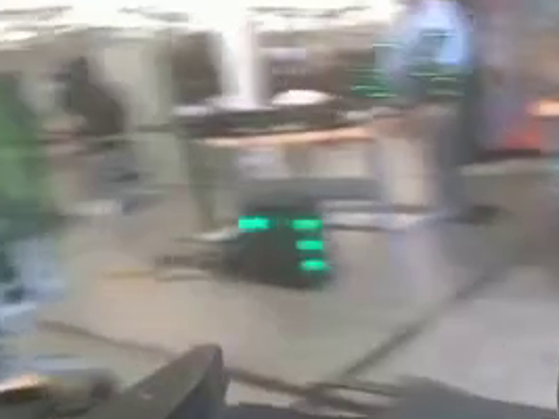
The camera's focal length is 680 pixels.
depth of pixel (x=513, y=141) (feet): 15
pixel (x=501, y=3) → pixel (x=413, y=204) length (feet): 5
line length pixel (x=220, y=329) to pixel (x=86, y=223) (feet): 6
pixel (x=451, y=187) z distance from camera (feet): 16
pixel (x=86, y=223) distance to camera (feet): 17
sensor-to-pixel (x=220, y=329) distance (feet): 13
